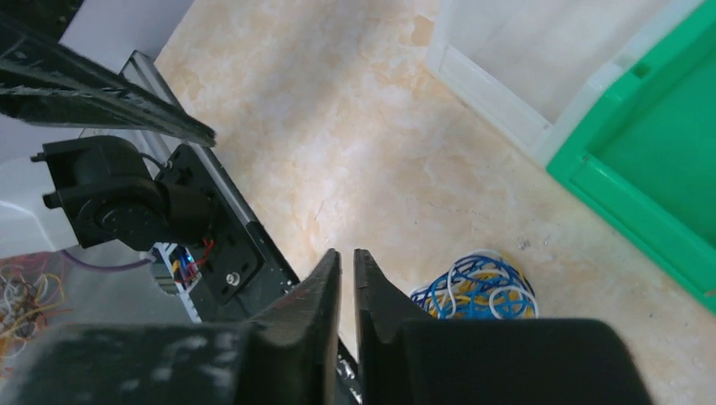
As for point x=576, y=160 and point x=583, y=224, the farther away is point x=583, y=224.
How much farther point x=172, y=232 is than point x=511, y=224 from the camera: 8.2 cm.
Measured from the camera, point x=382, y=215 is 31.5 cm away.
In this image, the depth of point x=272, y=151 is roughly 38.5 cm.
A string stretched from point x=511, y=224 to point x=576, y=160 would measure 7.0 cm.
